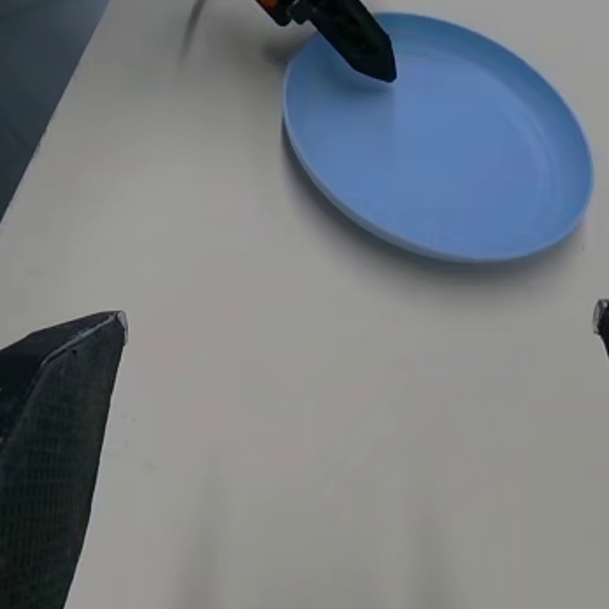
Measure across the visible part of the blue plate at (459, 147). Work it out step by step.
Real size ≈ 18.3 cm
Edge pixels: (283, 83), (590, 195)
Size in pixels = √((590 - 283)² + (195 - 83)²) = 327 px
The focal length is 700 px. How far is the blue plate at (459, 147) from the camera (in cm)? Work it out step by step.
Depth = focal length × real size / size in pixels = 700 × 18.3 / 327 = 39.2 cm
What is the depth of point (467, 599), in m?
0.276
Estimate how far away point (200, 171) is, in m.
0.376
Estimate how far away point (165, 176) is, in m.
0.369
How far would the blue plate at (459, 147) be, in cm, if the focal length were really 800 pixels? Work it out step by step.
Depth = focal length × real size / size in pixels = 800 × 18.3 / 327 = 44.8 cm
